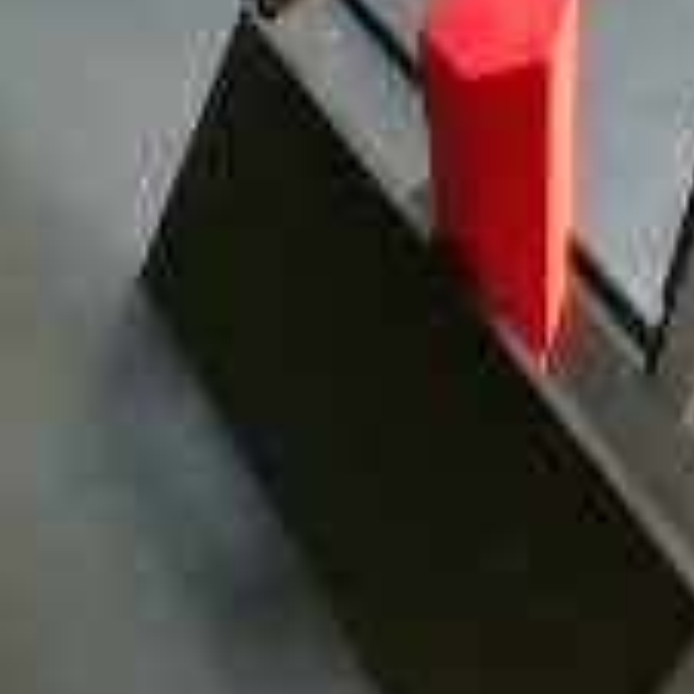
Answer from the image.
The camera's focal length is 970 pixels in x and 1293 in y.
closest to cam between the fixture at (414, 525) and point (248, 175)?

The fixture at (414, 525).

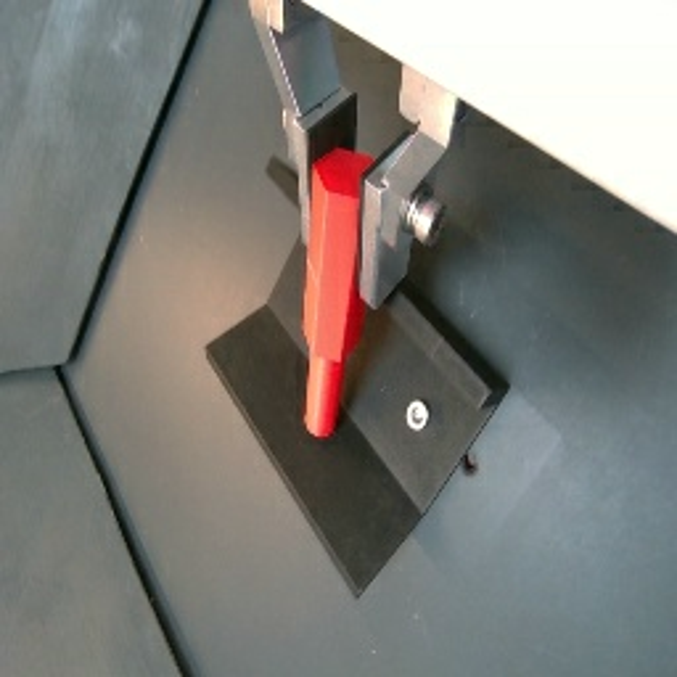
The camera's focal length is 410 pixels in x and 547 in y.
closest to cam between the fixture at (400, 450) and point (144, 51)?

The fixture at (400, 450).

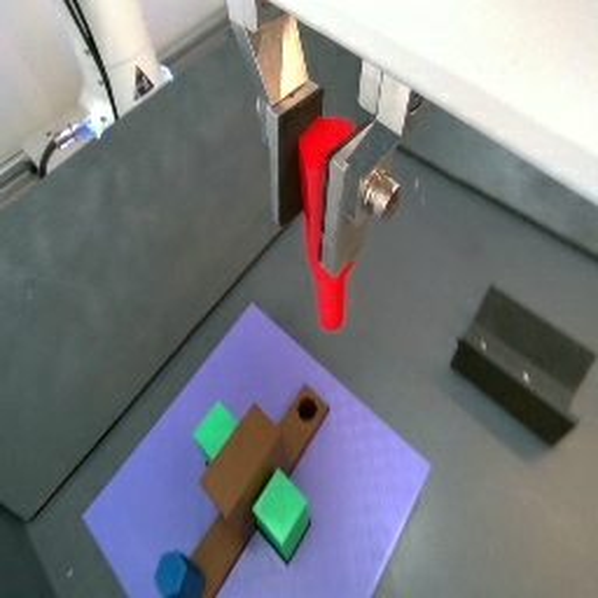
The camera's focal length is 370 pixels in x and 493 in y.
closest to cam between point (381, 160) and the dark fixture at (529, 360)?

Point (381, 160).

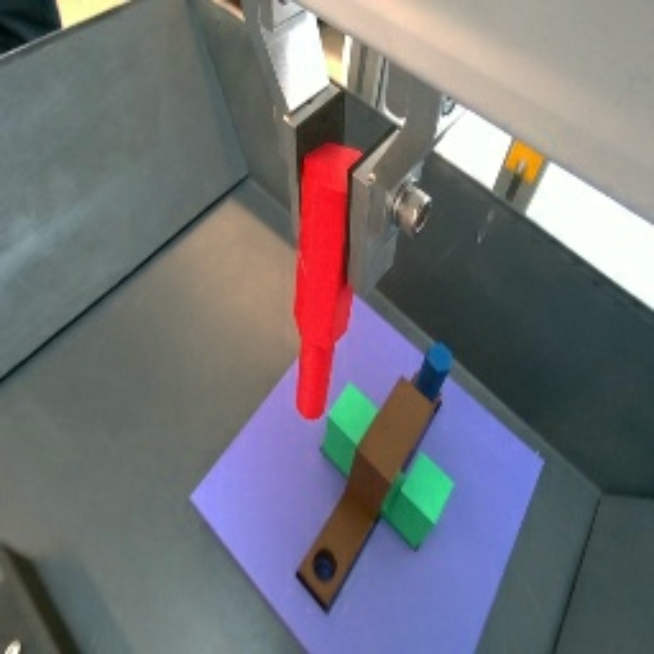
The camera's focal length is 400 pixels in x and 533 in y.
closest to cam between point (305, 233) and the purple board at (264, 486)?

Point (305, 233).

